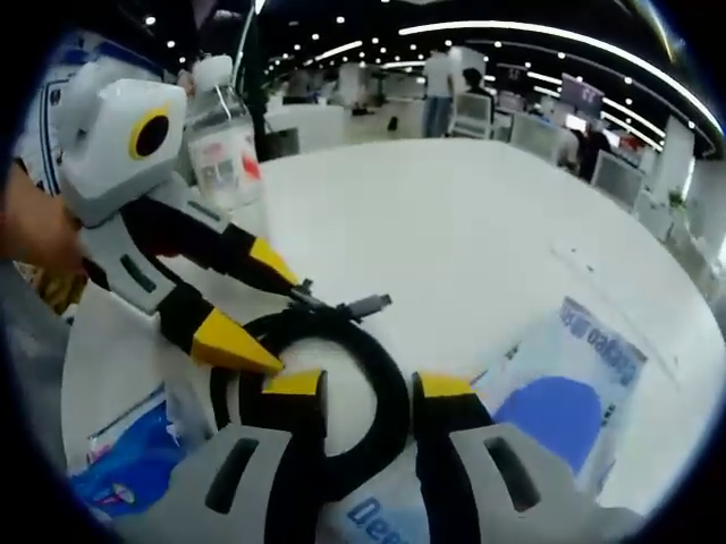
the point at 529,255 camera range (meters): 0.207
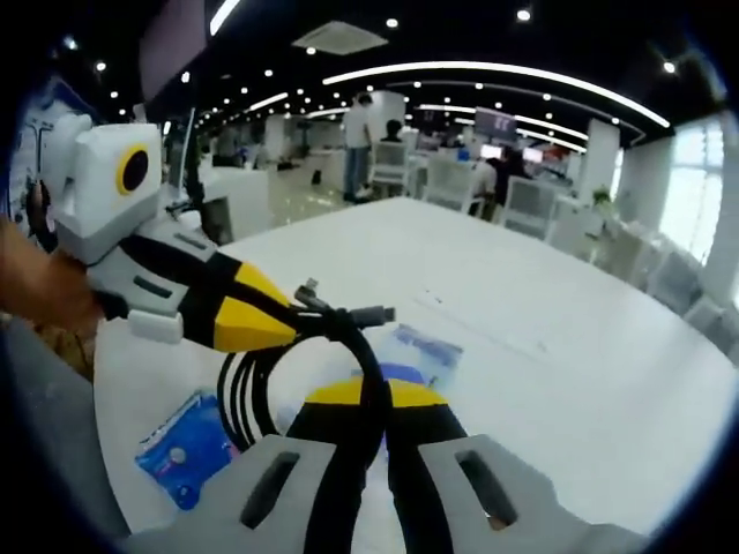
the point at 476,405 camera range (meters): 0.241
